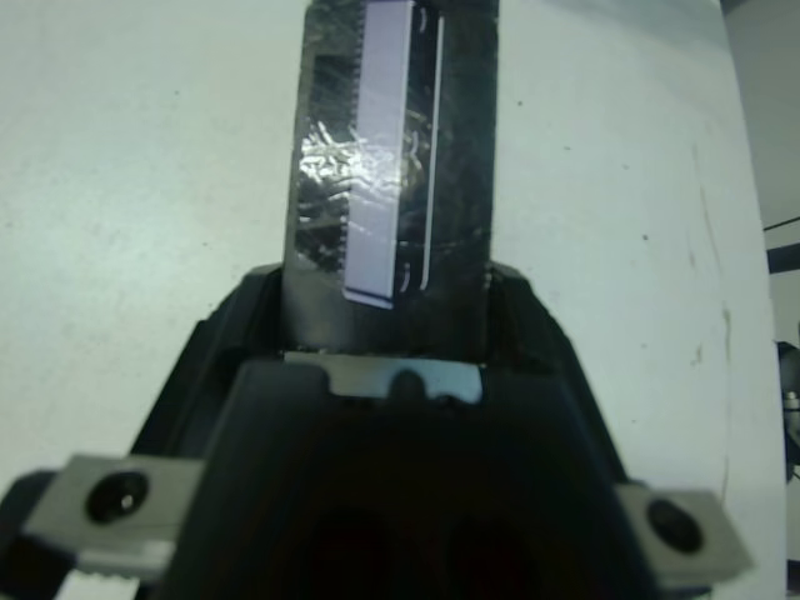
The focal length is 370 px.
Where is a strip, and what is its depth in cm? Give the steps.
Location: (381, 151)
Edges: (353, 151), (402, 154)
Size in pixels = sqrt((402 - 353)**2 + (154 - 151)**2) = 49 px
Real size ~ 1.3 cm
Depth = focal length * real size / size in pixels = 370 * 1.3 / 49 = 9.8 cm
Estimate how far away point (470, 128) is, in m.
0.10
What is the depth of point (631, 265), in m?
0.18
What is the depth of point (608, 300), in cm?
17.1
